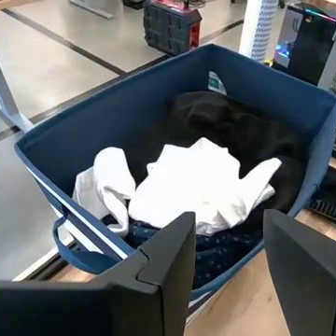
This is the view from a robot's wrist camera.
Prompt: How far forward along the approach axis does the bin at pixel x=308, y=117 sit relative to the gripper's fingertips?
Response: 35.0 cm

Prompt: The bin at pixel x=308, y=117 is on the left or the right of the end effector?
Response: right

